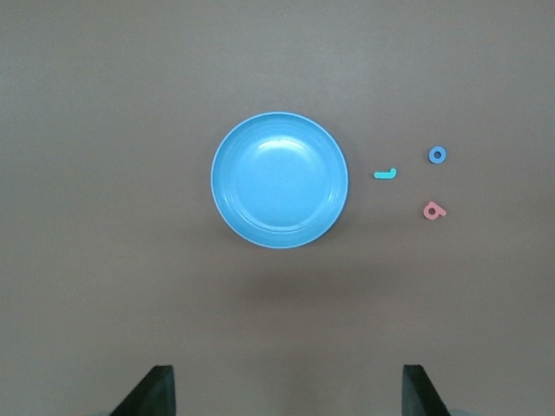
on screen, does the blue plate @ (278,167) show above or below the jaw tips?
above
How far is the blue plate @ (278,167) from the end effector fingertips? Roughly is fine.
17 inches
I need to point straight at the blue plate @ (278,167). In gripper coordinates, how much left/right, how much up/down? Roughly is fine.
2 inches to the left / 4 inches up
